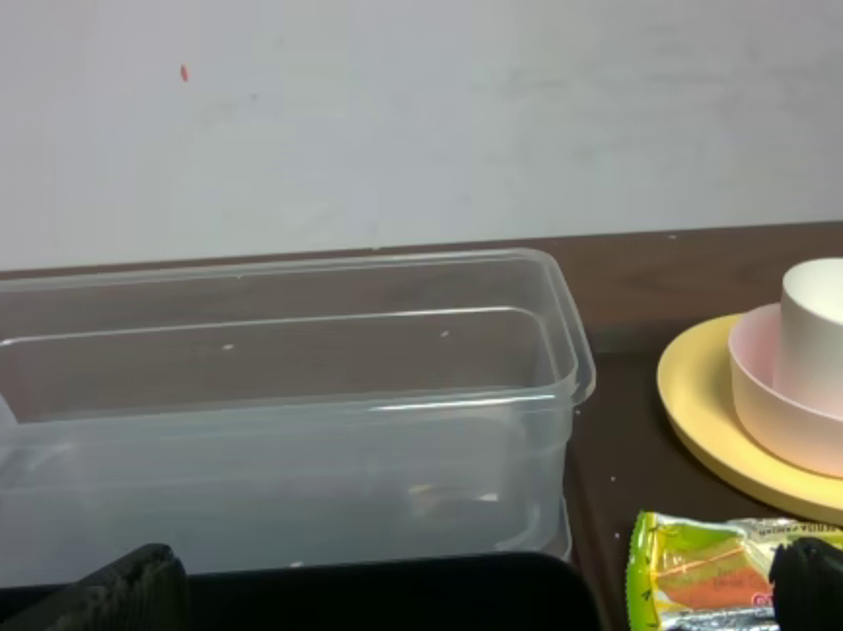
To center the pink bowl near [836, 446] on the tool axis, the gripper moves 6.8 inches right and 4.0 inches down.
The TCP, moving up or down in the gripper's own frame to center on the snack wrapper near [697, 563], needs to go 5.1 inches down.
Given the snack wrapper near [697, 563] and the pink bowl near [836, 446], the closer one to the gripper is the snack wrapper.
